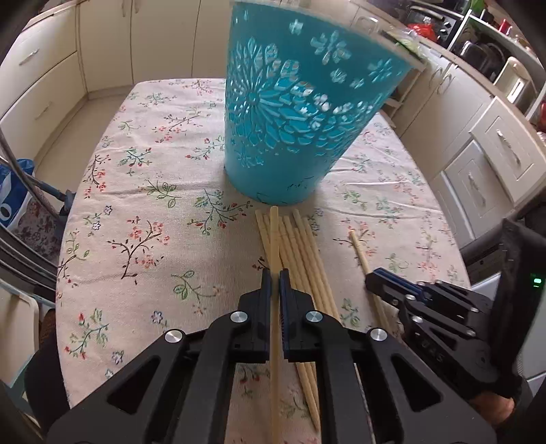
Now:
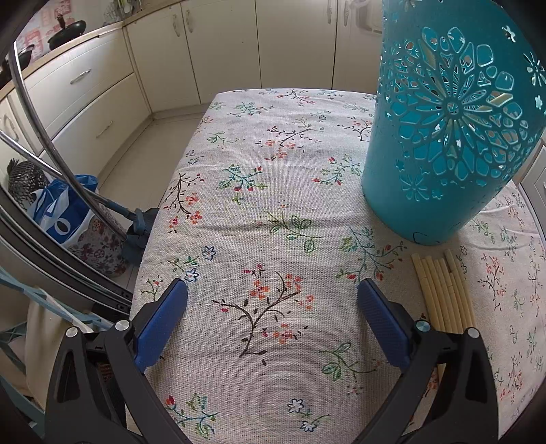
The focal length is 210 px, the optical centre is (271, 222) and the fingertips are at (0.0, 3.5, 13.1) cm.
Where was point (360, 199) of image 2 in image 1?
[219, 170]
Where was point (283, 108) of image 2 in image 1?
[183, 97]
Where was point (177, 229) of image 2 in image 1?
[90, 195]
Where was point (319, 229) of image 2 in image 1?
[181, 191]
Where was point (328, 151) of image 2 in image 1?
[205, 133]
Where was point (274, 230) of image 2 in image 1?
[150, 193]
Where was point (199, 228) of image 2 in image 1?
[103, 194]
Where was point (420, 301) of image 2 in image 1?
[259, 247]
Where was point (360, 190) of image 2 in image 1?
[222, 163]
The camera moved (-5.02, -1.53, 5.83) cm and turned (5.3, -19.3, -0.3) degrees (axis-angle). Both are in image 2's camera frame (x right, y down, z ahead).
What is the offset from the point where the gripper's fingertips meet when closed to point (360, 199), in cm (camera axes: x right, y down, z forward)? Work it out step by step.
In image 1: (219, 170)
Lens distortion: too large to triangulate
Estimated depth ≈ 15.2 cm
Right of the camera ≈ 6.9 cm
Down from the camera ≈ -1.7 cm
Offset = (right, down, depth) - fingertips = (6.9, -1.7, 15.2) - (0.0, 3.5, 13.1) = (6.9, -5.2, 2.1) cm
Between the fingers? no
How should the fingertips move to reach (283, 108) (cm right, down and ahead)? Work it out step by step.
In image 1: (183, 97)
Lens distortion: too large to triangulate
Estimated depth ≈ 23.4 cm
Right of the camera ≈ 1.5 cm
Down from the camera ≈ -14.1 cm
Offset = (right, down, depth) - fingertips = (1.5, -14.1, 23.4) - (0.0, 3.5, 13.1) = (1.5, -17.6, 10.3) cm
Between the fingers? no
